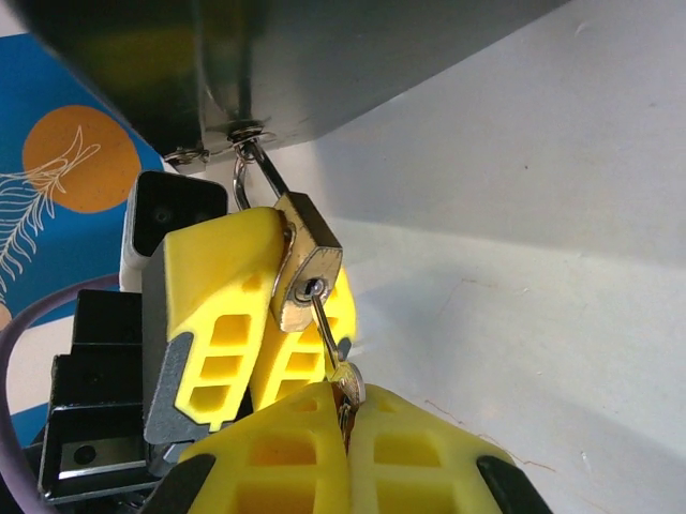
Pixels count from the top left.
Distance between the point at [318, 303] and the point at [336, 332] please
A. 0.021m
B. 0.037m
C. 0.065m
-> A. 0.021m
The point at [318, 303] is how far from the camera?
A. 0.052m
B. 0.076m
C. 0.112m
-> C. 0.112m
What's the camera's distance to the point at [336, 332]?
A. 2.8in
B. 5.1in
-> B. 5.1in
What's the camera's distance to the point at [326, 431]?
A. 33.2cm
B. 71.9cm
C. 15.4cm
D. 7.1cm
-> D. 7.1cm
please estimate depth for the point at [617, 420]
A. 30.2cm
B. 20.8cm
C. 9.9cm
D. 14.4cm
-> C. 9.9cm
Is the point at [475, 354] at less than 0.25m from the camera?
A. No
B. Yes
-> B. Yes
